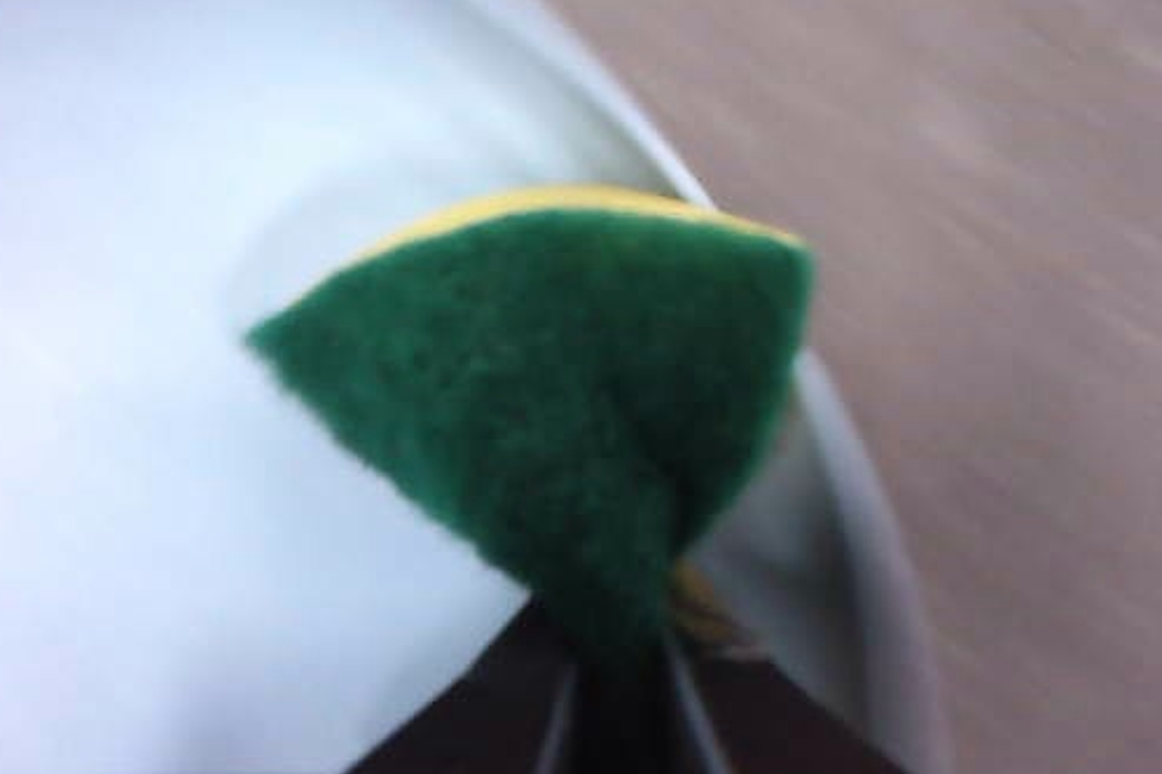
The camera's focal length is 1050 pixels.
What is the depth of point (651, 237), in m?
0.110
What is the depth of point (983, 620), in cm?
28.7
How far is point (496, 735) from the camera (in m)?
0.087
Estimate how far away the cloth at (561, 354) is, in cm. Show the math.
Real size ≈ 4.3 cm
Endpoints: (430, 515), (684, 206)
Size in the image = √((684 - 430)² + (515 - 206)²) = 400 px
Depth = focal length × real size / size in the image = 1050 × 4.3 / 400 = 11.3 cm
